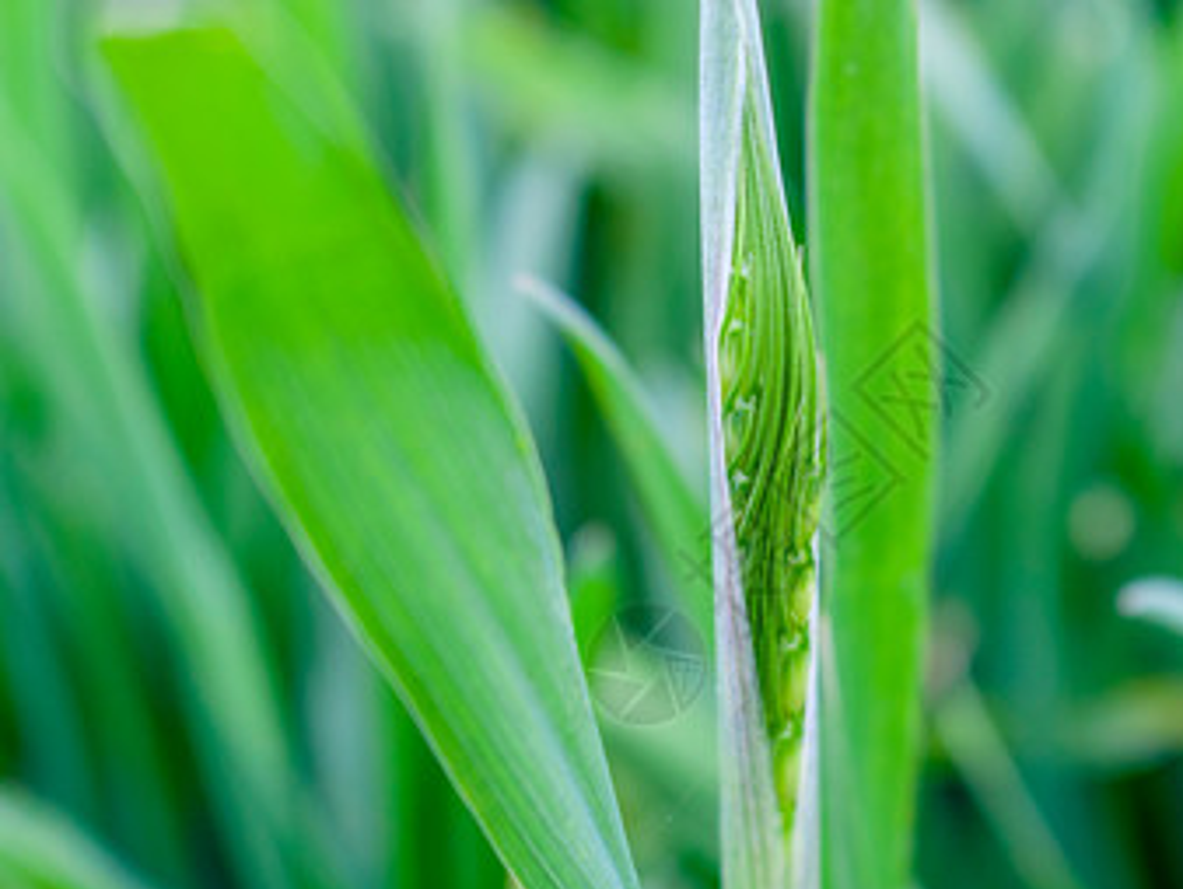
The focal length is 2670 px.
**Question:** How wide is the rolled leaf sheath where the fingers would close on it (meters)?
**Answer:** Best guess: 0.010 m.

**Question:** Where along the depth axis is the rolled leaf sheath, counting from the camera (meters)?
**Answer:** That's 0.276 m.

